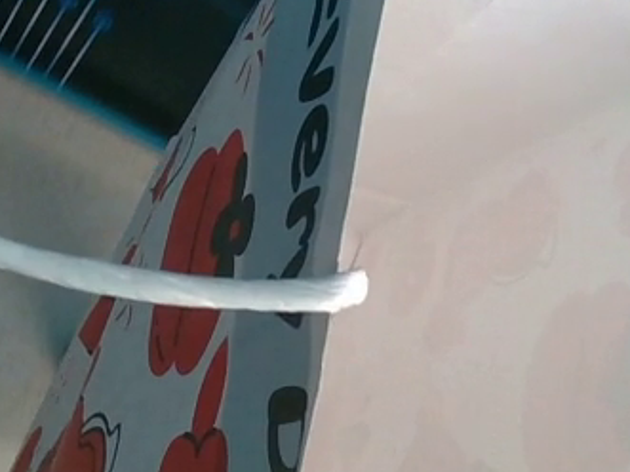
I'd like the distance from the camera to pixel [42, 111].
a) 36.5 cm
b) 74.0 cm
b
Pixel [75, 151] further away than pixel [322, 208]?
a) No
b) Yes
b
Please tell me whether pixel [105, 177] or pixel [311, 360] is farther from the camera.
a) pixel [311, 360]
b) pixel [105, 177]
b
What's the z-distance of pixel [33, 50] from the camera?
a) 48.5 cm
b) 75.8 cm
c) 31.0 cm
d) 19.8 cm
b
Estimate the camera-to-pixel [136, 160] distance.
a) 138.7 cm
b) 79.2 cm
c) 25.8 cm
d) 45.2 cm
b
